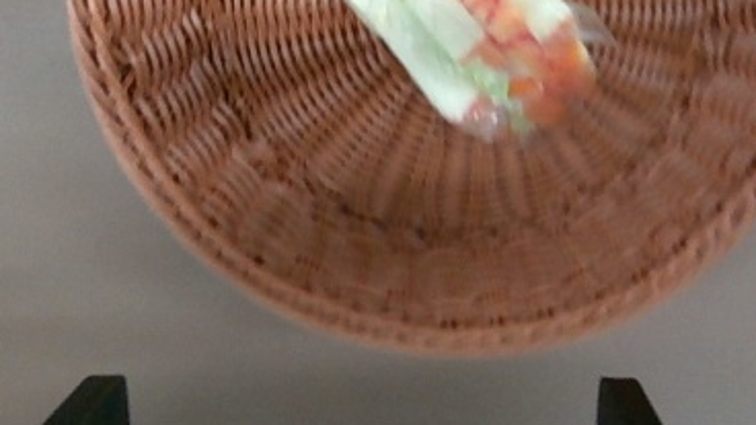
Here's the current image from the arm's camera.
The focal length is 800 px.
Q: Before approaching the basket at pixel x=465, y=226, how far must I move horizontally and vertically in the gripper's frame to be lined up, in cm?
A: Right: 3.0 centimetres, then down: 2.4 centimetres.
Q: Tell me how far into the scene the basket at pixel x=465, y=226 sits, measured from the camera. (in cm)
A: 36.7 centimetres.
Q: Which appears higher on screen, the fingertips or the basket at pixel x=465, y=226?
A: The basket at pixel x=465, y=226.
